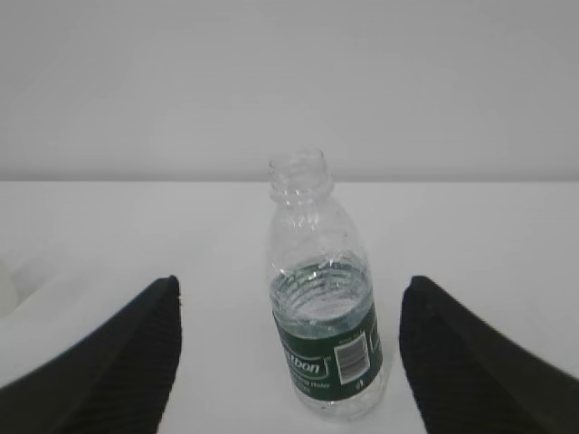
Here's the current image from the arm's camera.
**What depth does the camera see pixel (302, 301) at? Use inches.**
Around 9.8 inches

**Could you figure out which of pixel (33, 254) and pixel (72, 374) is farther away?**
Pixel (33, 254)

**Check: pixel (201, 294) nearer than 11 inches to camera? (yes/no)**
No

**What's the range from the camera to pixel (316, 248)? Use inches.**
Around 9.8 inches

